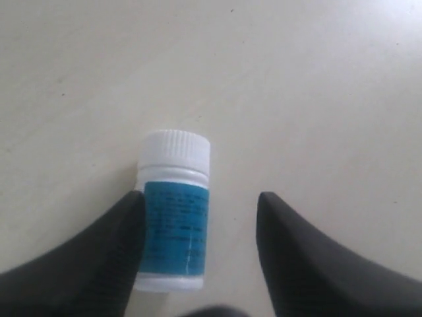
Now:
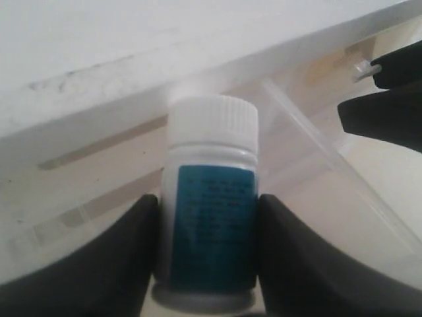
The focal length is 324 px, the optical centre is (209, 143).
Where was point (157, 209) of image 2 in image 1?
on the gripper
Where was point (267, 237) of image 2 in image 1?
on the gripper
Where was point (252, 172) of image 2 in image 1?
moved
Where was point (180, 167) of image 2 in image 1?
moved
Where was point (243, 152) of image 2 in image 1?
moved
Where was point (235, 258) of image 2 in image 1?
moved
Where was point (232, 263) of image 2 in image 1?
moved
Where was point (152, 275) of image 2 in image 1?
on the gripper
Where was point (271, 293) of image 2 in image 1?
on the gripper
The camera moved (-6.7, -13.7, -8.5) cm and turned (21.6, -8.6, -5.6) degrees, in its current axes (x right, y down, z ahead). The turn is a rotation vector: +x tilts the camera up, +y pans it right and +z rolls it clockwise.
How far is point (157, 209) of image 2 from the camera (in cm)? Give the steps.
In image 1: it moves with the camera, so can't triangulate
Depth by eye ≈ 10.9 cm
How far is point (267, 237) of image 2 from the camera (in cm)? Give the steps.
In image 1: it moves with the camera, so can't triangulate
Depth by eye ≈ 9.4 cm
